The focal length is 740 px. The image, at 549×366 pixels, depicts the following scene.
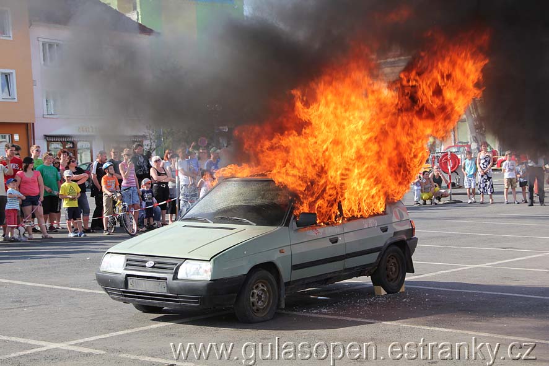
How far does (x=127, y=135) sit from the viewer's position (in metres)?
8.73

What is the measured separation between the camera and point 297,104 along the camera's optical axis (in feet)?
30.8

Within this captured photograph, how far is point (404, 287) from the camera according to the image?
9.76 meters

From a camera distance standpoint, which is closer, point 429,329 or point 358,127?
point 429,329

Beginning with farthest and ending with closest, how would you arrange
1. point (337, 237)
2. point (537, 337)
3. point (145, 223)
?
point (145, 223), point (337, 237), point (537, 337)

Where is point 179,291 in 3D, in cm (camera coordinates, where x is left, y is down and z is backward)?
(97, 111, -750)

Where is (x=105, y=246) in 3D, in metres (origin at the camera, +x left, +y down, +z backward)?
(3.42, 1.27, -14.90)

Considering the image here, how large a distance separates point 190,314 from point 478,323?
317 cm

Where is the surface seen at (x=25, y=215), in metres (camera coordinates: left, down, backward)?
(5.48, 0.72, -16.23)

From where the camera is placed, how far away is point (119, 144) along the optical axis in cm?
912

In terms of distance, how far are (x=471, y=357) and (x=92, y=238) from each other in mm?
11587

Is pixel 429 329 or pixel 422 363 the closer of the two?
pixel 422 363

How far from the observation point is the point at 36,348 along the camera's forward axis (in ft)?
22.8

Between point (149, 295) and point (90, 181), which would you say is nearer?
point (149, 295)

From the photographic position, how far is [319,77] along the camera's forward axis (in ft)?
30.6

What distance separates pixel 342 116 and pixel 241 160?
1.53m

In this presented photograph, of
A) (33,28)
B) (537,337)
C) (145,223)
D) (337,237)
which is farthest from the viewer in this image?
(145,223)

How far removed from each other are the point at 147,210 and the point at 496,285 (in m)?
10.0

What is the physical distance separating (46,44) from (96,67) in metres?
0.69

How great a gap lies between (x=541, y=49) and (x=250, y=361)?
4961mm

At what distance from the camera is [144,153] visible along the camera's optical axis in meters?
11.1

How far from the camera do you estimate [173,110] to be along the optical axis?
938cm

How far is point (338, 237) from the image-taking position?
347 inches
